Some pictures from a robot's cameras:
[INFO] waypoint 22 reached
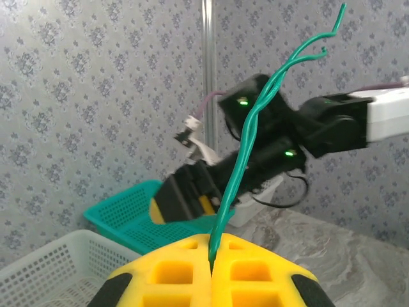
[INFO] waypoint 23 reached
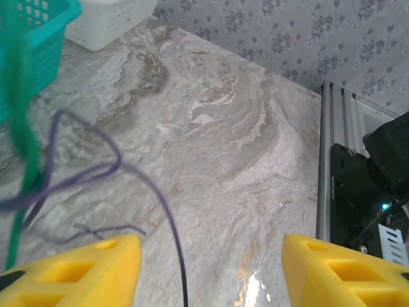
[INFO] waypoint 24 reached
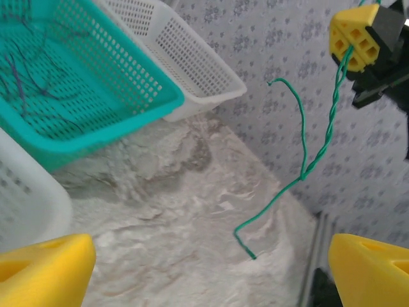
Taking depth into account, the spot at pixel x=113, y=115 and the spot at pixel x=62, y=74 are 112 millimetres apart.
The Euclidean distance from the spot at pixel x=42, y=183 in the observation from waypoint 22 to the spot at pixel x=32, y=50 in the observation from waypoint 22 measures 310 millimetres.
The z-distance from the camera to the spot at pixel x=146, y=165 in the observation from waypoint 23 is 314 millimetres.
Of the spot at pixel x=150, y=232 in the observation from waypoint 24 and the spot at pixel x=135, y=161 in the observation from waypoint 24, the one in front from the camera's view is the spot at pixel x=150, y=232 in the observation from waypoint 24.
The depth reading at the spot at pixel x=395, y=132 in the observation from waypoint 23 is 285 millimetres.
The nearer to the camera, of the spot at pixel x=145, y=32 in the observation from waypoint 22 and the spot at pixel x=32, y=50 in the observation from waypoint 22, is the spot at pixel x=32, y=50 in the observation from waypoint 22.
